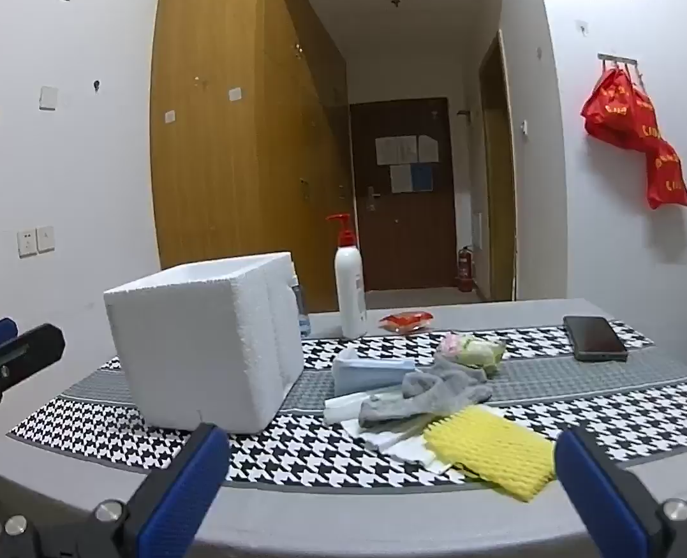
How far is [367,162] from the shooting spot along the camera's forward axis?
4.041m

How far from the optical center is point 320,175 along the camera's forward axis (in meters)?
2.767

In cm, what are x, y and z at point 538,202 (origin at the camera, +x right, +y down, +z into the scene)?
(92.9, -38.9, 169.9)

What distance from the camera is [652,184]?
1.189 m

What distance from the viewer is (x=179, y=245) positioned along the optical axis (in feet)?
5.897

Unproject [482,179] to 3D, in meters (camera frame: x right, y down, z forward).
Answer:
(1.142, -0.855, 3.064)

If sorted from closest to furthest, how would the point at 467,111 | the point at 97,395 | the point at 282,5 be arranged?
the point at 97,395 < the point at 282,5 < the point at 467,111

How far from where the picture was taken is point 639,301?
1335 mm

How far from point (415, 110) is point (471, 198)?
1.119 meters

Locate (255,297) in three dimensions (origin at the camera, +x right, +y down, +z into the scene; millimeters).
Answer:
(-88, 17, 386)

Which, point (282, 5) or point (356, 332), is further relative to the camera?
point (282, 5)

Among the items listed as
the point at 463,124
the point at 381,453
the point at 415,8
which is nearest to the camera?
the point at 381,453

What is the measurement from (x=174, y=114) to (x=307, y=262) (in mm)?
1164

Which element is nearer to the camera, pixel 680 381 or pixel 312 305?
pixel 680 381

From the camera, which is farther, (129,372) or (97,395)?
(97,395)

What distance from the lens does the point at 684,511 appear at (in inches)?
1.84

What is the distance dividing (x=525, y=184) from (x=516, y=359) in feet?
5.576

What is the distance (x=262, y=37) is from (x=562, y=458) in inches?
79.63

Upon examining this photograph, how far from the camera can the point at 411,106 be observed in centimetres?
383.6

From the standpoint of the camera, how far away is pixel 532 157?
1.733 m

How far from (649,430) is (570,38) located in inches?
63.43

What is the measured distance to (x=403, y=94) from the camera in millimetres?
3825

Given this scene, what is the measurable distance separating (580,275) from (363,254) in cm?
296.3
